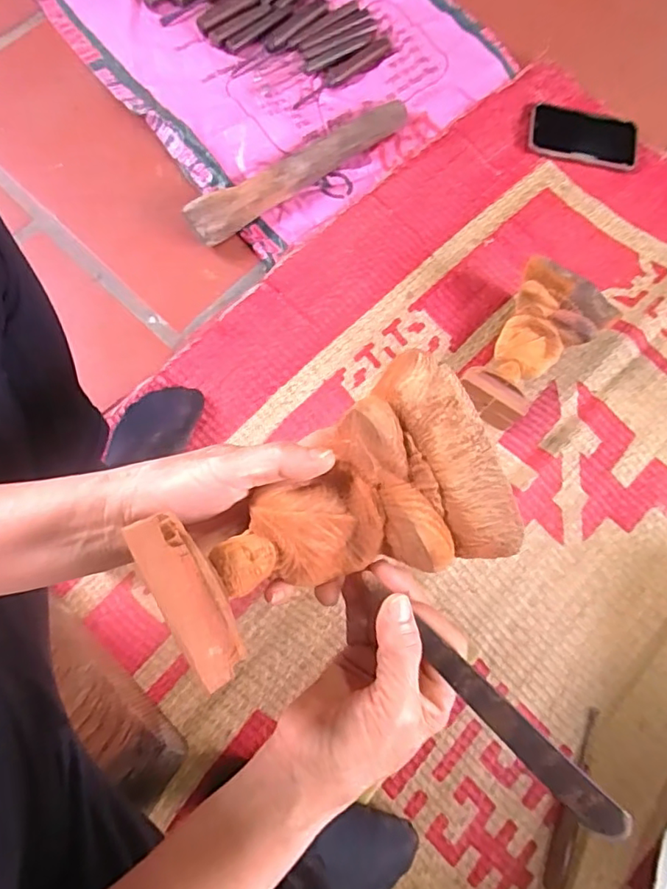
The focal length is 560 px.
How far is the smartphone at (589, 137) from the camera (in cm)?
75.3
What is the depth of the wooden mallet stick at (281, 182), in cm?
71.5
